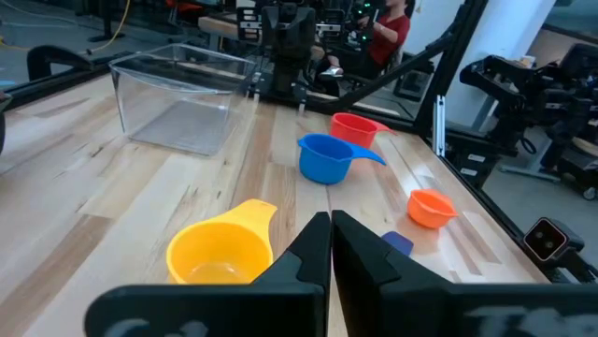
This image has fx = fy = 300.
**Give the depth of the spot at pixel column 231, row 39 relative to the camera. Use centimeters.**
193.7

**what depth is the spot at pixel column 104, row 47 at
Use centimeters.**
360.4

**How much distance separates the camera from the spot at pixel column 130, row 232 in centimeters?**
28.0

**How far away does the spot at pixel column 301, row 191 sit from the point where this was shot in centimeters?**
41.2

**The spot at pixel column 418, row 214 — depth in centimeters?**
40.1

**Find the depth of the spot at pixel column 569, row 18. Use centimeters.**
268.4

